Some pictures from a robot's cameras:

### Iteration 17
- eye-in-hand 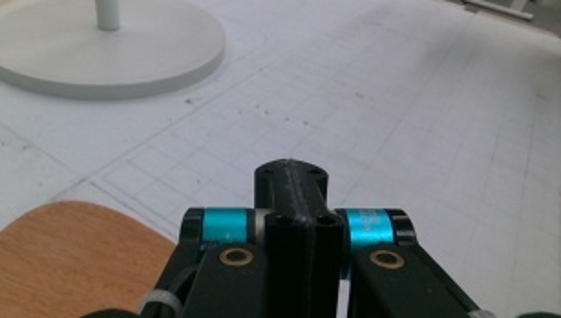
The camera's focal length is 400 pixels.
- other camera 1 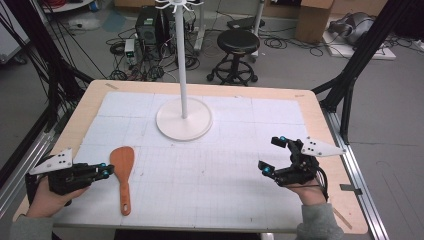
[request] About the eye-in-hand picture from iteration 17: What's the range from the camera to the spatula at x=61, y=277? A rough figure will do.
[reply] 16 cm

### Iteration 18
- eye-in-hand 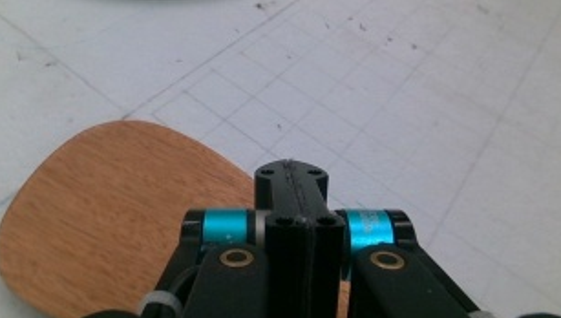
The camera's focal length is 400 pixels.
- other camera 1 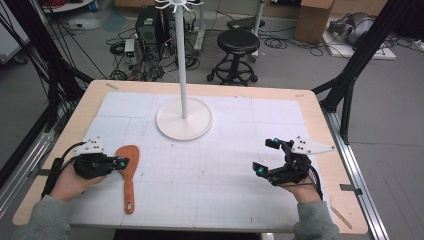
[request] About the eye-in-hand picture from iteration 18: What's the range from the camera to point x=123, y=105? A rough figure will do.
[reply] 17 cm
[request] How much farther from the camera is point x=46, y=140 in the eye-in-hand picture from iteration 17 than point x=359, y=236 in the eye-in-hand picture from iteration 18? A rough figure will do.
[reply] 16 cm
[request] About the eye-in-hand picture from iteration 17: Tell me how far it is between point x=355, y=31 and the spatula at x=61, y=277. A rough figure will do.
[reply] 41 cm
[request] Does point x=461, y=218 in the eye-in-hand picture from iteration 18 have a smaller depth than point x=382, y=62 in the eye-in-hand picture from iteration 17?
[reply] yep
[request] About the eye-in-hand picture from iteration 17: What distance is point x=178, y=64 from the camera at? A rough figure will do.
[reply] 32 cm
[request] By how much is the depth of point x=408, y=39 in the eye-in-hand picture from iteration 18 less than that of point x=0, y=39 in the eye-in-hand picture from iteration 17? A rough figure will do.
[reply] 7 cm
